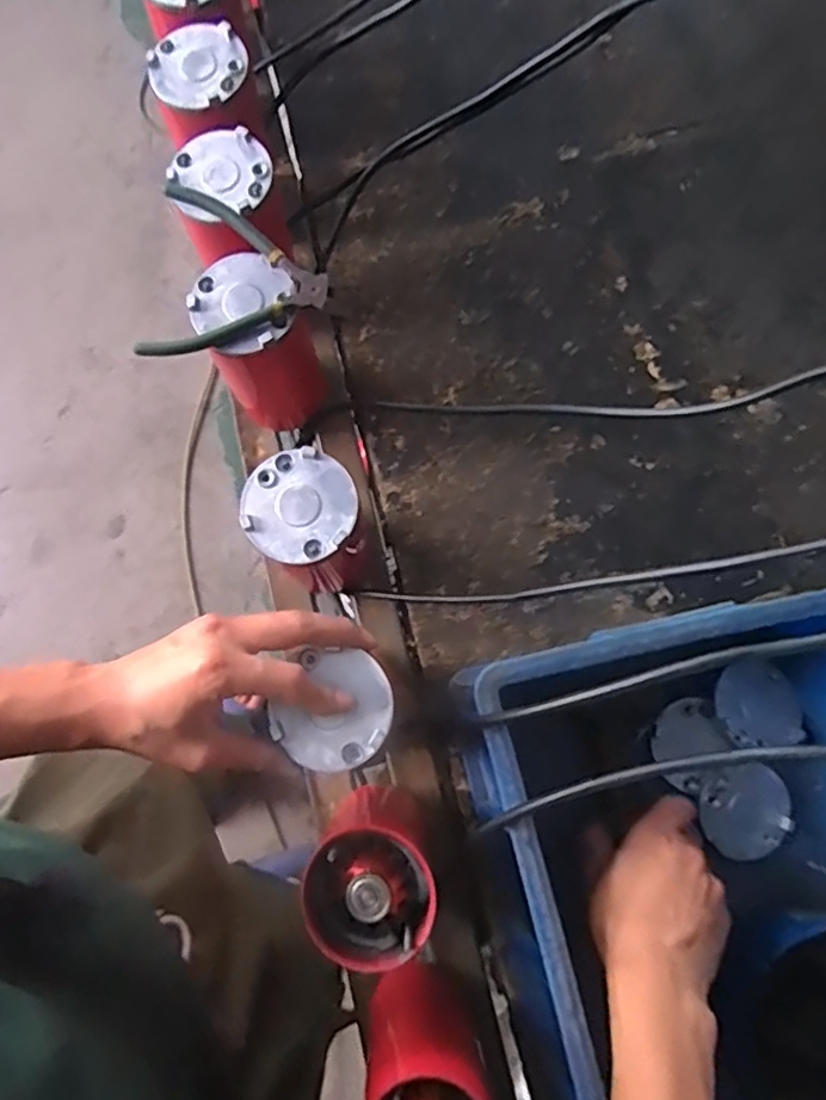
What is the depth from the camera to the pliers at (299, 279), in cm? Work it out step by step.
Edge pixels: (134, 352), (327, 277)
Real size across the line of sight: about 14.4 cm
Size in pixels = sqrt((327 - 134)^2 + (352 - 277)^2) = 207 px
Focal length: about 700 px
Depth = focal length * real size / size in pixels = 700 * 14.4 / 207 = 48.7 cm
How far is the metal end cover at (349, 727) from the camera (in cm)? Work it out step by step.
Edge pixels: (266, 711), (394, 711)
Real size across the line of sight: about 7.7 cm
Size in pixels = 394 - 266 = 128 px
Depth = focal length * real size / size in pixels = 700 * 7.7 / 128 = 42.1 cm
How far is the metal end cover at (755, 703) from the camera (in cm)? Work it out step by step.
Edge pixels: (713, 703), (800, 703)
Real size across the line of sight: about 7.1 cm
Size in pixels = 800 - 713 = 87 px
Depth = focal length * real size / size in pixels = 700 * 7.1 / 87 = 57.1 cm
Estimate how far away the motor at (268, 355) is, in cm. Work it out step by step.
Edge pixels: (216, 262), (308, 420)
Real size across the line of sight: about 14.8 cm
Size in pixels = sqrt((308 - 216)^2 + (420 - 262)^2) = 183 px
Depth = focal length * real size / size in pixels = 700 * 14.8 / 183 = 56.6 cm
